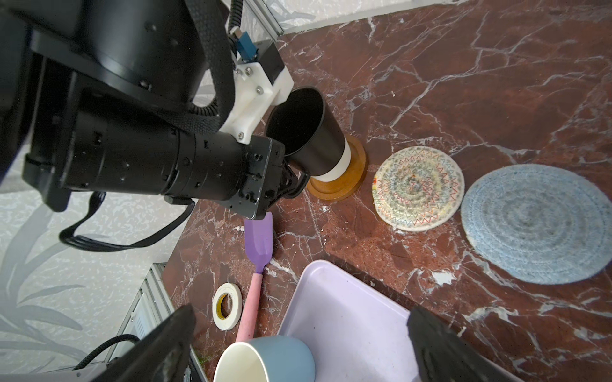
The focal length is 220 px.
<question>How far is the black mug near (315, 138) from the tool's pointing line, up or down, in the wrist camera image? (in millimeters) Number only. Use signs: + is up.</question>
<answer>29</answer>
<question>How far away does the cream woven coaster near (417, 188) sit from the point where this was shot? (in millimeters) Number only.</question>
<answer>274</answer>
<question>Is the tool tip left of the cream woven coaster near (417, 188)? Return a boolean.</question>
<answer>true</answer>
<question>Work out how far left or right the brown wooden coaster near (351, 175) is from the claw. (in millimeters) Number only. Positive means left.</question>
<answer>-84</answer>
<question>distance left right from fingers to the black mug near (315, 138)? (in millimeters) Number only. Count left as positive.</question>
<answer>-22</answer>
